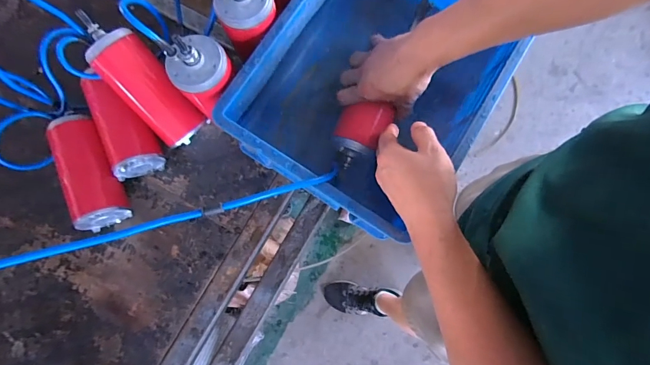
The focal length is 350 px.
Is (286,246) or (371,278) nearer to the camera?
(286,246)

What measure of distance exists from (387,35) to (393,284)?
95.8 centimetres

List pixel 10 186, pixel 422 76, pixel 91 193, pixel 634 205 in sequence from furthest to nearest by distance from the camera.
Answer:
pixel 10 186 → pixel 91 193 → pixel 422 76 → pixel 634 205

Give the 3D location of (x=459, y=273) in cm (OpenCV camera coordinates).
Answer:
(11.6, 7.9, 30.1)

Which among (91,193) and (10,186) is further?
(10,186)

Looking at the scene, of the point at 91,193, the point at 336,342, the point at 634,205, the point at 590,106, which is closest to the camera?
the point at 634,205

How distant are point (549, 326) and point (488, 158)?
1237 millimetres

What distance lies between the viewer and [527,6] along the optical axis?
34.9 centimetres

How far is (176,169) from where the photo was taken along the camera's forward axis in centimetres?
58.1

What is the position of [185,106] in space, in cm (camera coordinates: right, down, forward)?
(-21.7, -11.8, 54.2)

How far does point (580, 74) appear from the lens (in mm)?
1373

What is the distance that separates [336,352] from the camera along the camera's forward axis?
1.250 metres

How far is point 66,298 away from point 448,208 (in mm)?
587

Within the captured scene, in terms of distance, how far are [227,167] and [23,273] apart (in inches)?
14.09

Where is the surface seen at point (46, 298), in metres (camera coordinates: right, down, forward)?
(-0.435, 0.182, 0.547)

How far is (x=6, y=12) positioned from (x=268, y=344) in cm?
114.5

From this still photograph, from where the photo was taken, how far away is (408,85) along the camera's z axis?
44.7cm

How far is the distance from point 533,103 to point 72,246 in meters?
1.548

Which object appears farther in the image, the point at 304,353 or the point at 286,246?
the point at 304,353

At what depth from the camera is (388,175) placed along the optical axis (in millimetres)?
371

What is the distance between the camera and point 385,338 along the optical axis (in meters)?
1.262

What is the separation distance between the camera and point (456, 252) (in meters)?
0.313

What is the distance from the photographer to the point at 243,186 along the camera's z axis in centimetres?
58.0
